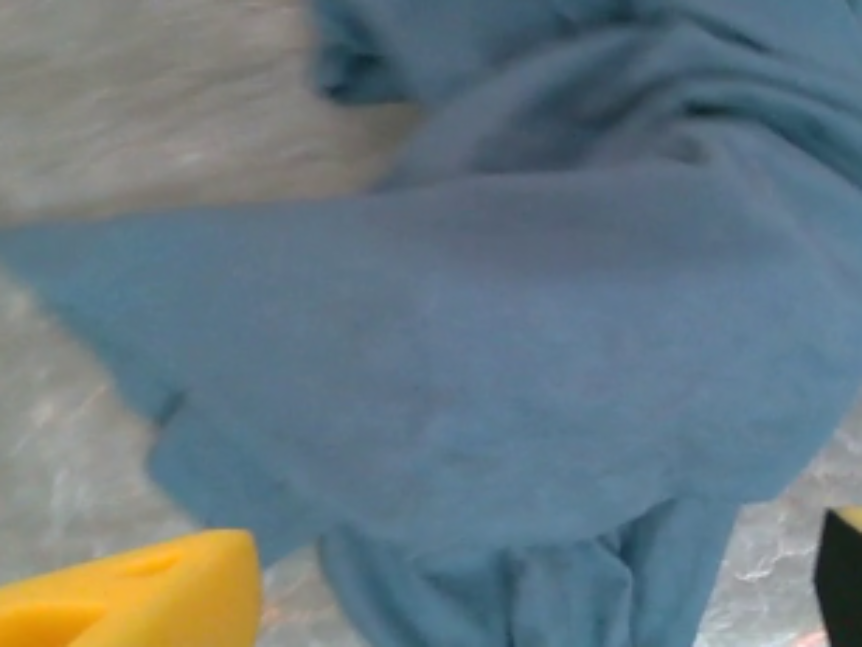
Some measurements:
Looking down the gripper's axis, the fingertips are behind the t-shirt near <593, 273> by 5 in.
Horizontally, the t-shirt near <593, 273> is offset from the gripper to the right.
